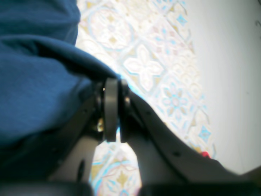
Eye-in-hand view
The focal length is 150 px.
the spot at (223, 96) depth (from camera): 37.4 cm
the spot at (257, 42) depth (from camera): 56.5 cm
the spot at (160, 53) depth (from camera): 30.4 cm
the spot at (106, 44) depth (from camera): 24.6 cm
